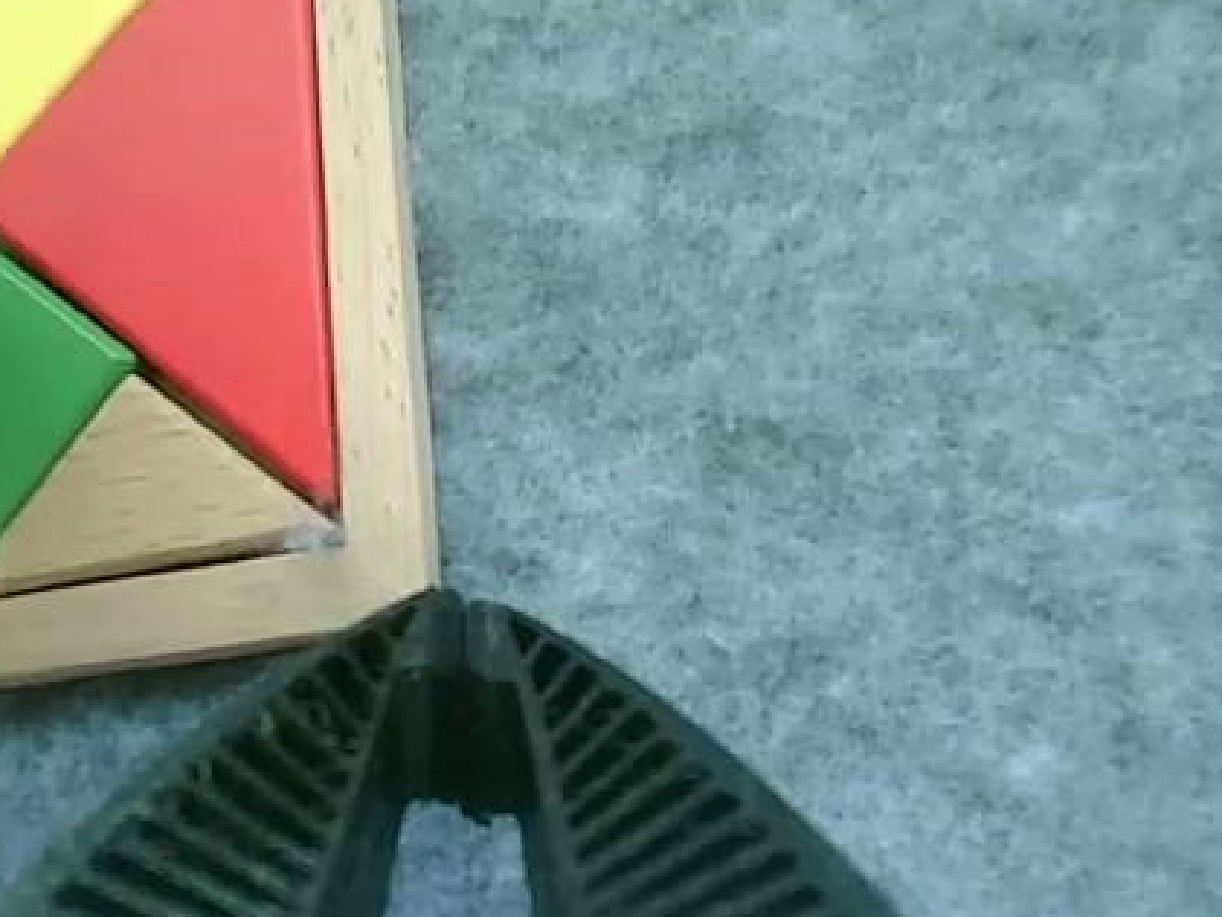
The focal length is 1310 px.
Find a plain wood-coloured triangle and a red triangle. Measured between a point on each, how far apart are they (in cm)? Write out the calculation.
Plain wood-coloured triangle: at (152, 494), depth ≈ 15.2 cm
Red triangle: at (158, 192), depth ≈ 16.4 cm
Gap across the image ≈ 3.7 cm
Depth gap = 16.4 - 15.2 = 1.2 cm
Total distance = √(gap across the image² + depth gap²) = √(3.7² + 1.2²) = 3.9 cm
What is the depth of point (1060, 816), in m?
0.133
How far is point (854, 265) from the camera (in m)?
0.154
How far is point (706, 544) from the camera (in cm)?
14.7
